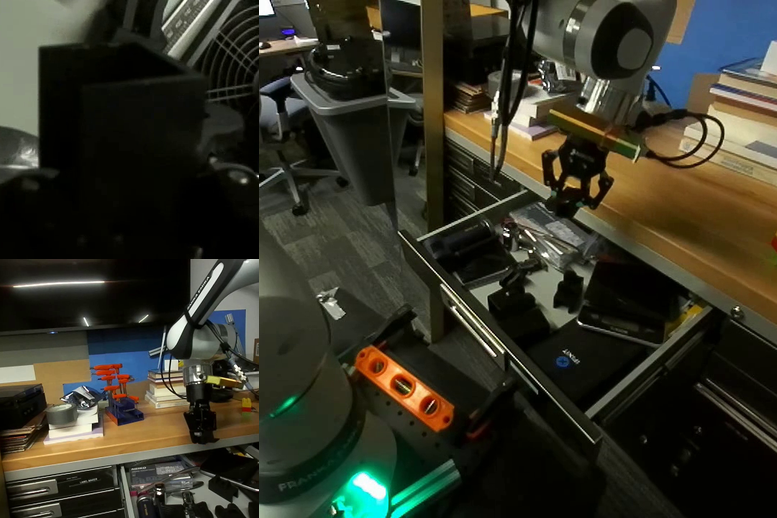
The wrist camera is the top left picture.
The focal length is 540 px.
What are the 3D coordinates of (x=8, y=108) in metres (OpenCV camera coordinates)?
(-0.075, -0.012, 0.326)

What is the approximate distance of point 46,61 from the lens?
14.2 centimetres

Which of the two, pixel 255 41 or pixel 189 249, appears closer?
pixel 189 249

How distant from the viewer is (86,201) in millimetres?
130

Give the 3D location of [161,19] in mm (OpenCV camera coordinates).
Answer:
(19, -68, 334)

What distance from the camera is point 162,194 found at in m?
0.137

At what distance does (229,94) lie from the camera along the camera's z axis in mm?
379

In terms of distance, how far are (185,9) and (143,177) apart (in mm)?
246

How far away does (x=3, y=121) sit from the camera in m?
0.326

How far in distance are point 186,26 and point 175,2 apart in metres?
0.018

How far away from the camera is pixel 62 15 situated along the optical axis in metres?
0.331

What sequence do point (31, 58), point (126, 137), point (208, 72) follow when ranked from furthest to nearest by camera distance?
point (208, 72), point (31, 58), point (126, 137)

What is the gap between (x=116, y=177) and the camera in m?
0.131

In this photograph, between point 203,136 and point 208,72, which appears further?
point 208,72

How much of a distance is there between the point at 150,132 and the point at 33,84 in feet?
0.696

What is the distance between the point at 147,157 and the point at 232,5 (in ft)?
0.855

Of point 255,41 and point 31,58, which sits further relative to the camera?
point 255,41

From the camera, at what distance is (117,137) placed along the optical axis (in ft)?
0.418

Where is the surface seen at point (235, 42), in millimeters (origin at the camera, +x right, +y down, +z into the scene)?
(70, -59, 375)

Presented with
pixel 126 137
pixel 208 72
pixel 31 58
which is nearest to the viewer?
pixel 126 137

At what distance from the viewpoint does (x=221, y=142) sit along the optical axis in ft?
0.541

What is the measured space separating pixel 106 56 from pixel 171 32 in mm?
216

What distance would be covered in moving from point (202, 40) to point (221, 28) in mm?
16
